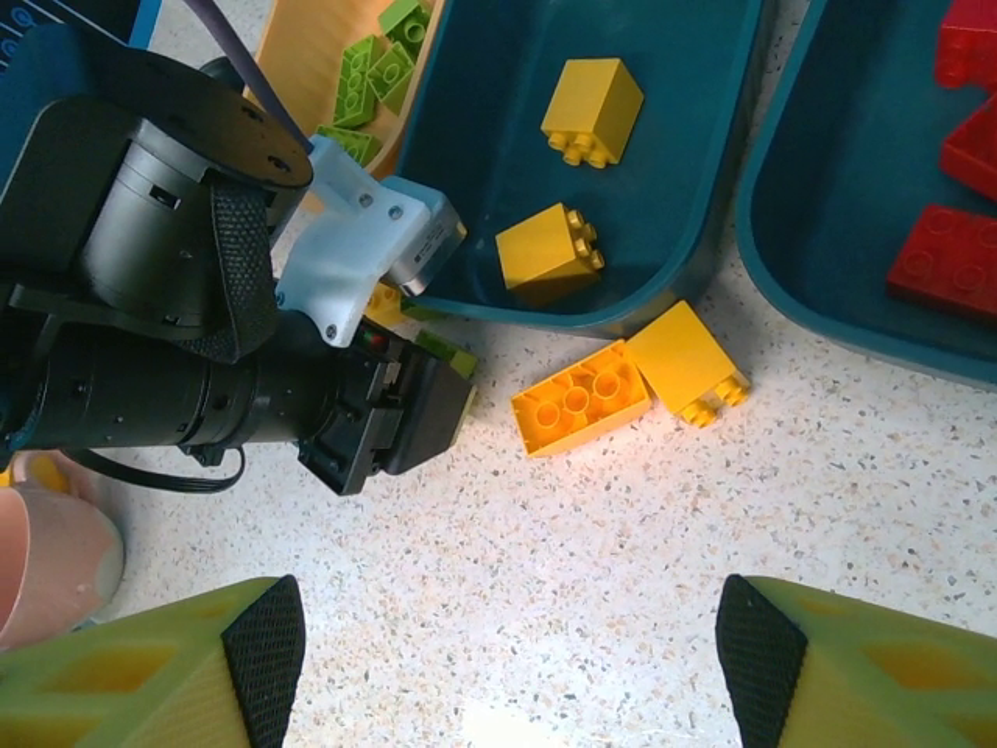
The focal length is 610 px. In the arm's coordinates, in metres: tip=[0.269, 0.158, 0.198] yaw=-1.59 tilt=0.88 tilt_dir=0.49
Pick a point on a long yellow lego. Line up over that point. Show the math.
Long yellow lego: pixel (597, 396)
Where the gripper would land: (746, 573)
Gap right in the picture ≈ -0.051 m
Gap up in the picture ≈ 0.077 m
Picture right, in the arm's axes = (cos(yaw), sin(yaw)) = (cos(-1.59), sin(-1.59)) = (-0.019, -1.000)
Picture up, in the arm's axes = (-sin(yaw), cos(yaw)) = (1.000, -0.019)
Move = gap right × picture right + gap up × picture up = -0.051 × (-0.019, -1.000) + 0.077 × (1.000, -0.019) = (0.078, 0.050) m
New position = tip + move = (0.269, 0.158) + (0.078, 0.050) = (0.347, 0.208) m
Distance to move = √(0.078² + 0.050²) = 0.093 m
Lined up before the move (within 0.02 m)? 0.093 ≥ 0.02, so no
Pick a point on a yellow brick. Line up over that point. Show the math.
Yellow brick: pixel (549, 257)
Where the gripper would land: (746, 573)
Gap right in the picture ≈ -0.065 m
Gap up in the picture ≈ 0.143 m
Picture right, in the arm's axes = (cos(yaw), sin(yaw)) = (cos(-1.59), sin(-1.59)) = (-0.019, -1.000)
Picture up, in the arm's axes = (-sin(yaw), cos(yaw)) = (1.000, -0.019)
Move = gap right × picture right + gap up × picture up = -0.065 × (-0.019, -1.000) + 0.143 × (1.000, -0.019) = (0.144, 0.062) m
New position = tip + move = (0.269, 0.158) + (0.144, 0.062) = (0.413, 0.220) m
Distance to move = √(0.144² + 0.062²) = 0.157 m
Lined up before the move (within 0.02 m)? 0.157 ≥ 0.02, so no
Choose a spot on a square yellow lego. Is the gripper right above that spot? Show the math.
Square yellow lego: pixel (597, 102)
Where the gripper would land: (746, 573)
Gap right in the picture ≈ -0.034 m
Gap up in the picture ≈ 0.215 m
Picture right, in the arm's axes = (cos(yaw), sin(yaw)) = (cos(-1.59), sin(-1.59)) = (-0.019, -1.000)
Picture up, in the arm's axes = (-sin(yaw), cos(yaw)) = (1.000, -0.019)
Move = gap right × picture right + gap up × picture up = -0.034 × (-0.019, -1.000) + 0.215 × (1.000, -0.019) = (0.216, 0.030) m
New position = tip + move = (0.269, 0.158) + (0.216, 0.030) = (0.485, 0.188) m
Distance to move = √(0.216² + 0.030²) = 0.218 m
Lined up (within 0.02 m)? 0.218 ≥ 0.02, so no
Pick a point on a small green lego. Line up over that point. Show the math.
Small green lego: pixel (354, 97)
Where the gripper would land: (746, 573)
Gap right in the picture ≈ -0.220 m
Gap up in the picture ≈ 0.320 m
Picture right, in the arm's axes = (cos(yaw), sin(yaw)) = (cos(-1.59), sin(-1.59)) = (-0.019, -1.000)
Picture up, in the arm's axes = (-sin(yaw), cos(yaw)) = (1.000, -0.019)
Move = gap right × picture right + gap up × picture up = -0.220 × (-0.019, -1.000) + 0.320 × (1.000, -0.019) = (0.324, 0.214) m
New position = tip + move = (0.269, 0.158) + (0.324, 0.214) = (0.593, 0.372) m
Distance to move = √(0.324² + 0.214²) = 0.388 m
Lined up before the move (within 0.02 m)? 0.388 ≥ 0.02, so no
